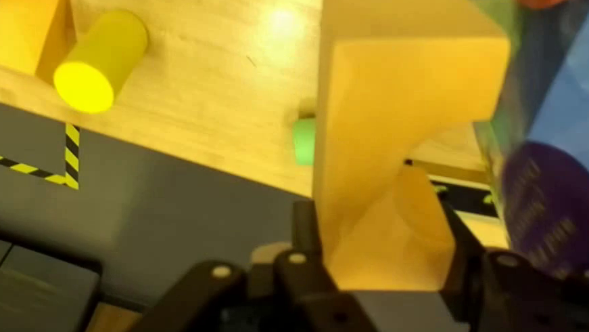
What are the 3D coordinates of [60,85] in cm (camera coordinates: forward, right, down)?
(31.7, -15.0, -5.2)

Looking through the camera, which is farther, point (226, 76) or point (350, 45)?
point (226, 76)

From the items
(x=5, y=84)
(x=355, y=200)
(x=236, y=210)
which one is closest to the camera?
(x=355, y=200)

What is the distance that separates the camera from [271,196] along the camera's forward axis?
66.65 inches

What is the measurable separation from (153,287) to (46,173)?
732 millimetres

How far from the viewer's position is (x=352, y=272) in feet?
0.446

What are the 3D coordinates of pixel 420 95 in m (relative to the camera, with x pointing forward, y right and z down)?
(0.110, 0.028, -0.015)

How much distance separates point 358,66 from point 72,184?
6.131 ft

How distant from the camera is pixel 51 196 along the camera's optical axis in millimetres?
1839

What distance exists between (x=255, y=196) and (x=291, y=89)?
1336 millimetres

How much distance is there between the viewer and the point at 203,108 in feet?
1.335

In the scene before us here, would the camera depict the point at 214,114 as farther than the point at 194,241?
No

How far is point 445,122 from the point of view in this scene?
0.114 m

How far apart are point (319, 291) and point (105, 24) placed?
300mm

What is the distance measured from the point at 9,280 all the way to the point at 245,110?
75.28 inches

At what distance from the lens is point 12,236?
2038 millimetres

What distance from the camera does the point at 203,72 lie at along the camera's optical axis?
383 millimetres

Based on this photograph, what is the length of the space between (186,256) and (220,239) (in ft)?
0.681

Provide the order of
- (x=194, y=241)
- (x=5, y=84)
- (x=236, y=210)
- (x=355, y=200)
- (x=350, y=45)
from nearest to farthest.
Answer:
(x=350, y=45)
(x=355, y=200)
(x=5, y=84)
(x=236, y=210)
(x=194, y=241)

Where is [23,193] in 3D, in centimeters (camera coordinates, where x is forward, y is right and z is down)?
(184.3, -101.9, 10.3)

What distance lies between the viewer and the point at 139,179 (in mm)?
1723

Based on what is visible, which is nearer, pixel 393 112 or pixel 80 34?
pixel 393 112

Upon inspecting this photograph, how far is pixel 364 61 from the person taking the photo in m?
0.106
